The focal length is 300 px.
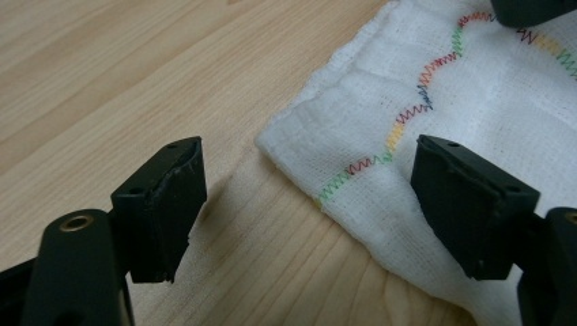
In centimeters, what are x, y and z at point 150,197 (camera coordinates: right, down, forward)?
(-3.0, 0.8, 6.4)

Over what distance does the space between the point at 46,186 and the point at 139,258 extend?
0.069 meters

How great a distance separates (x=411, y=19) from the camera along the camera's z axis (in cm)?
11.7

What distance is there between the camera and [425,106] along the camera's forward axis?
0.097 meters

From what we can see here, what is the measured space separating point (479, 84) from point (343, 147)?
59 millimetres

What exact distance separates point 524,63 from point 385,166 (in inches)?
3.14

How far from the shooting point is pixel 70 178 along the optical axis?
10.8 cm

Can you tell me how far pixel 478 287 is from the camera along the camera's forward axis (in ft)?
0.249

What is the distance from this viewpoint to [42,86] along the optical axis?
0.410 feet

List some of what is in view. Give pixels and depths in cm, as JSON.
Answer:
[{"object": "cloth", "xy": [475, 107], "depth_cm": 10.0}]

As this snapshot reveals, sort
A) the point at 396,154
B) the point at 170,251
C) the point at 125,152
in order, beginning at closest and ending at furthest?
1. the point at 170,251
2. the point at 396,154
3. the point at 125,152

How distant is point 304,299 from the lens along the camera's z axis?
0.302ft

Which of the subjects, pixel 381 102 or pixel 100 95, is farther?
pixel 100 95

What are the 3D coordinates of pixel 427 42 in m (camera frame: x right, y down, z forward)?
(0.057, -0.049, 0.119)

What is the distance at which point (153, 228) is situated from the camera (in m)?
0.065

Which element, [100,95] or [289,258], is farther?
[100,95]

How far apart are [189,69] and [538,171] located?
13.4 cm

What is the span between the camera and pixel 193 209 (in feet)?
0.273
